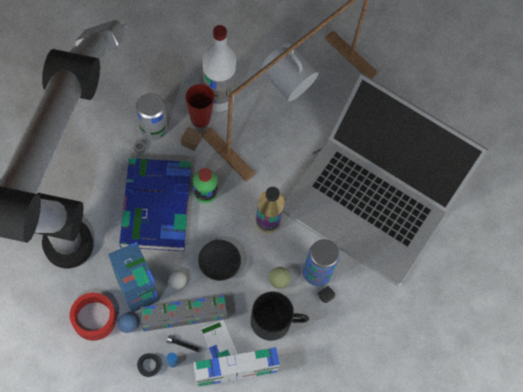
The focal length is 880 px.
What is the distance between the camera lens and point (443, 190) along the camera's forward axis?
80.66 inches

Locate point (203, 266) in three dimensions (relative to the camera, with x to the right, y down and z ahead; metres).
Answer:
(-0.130, 0.159, 1.995)

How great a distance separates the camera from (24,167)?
153.2 centimetres

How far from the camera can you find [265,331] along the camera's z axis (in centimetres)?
187.8

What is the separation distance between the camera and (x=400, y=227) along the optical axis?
6.743ft

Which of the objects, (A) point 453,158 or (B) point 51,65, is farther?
(A) point 453,158

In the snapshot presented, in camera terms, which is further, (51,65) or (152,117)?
(152,117)

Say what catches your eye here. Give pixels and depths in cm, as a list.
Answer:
- mug (274, 316): 196.8 cm
- ball (127, 322): 190.6 cm

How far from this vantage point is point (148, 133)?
2.08 metres

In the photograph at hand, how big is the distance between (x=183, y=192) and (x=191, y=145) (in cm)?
12.0

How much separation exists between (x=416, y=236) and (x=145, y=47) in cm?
81.5

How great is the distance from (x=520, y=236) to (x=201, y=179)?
0.76 metres

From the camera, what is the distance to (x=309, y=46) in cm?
223.9

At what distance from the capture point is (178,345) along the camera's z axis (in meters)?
1.94

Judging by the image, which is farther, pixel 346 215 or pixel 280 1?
pixel 280 1

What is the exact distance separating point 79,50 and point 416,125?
0.76m

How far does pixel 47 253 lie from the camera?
196.2cm

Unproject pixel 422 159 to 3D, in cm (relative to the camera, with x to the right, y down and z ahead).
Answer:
(37.1, -8.4, 203.3)
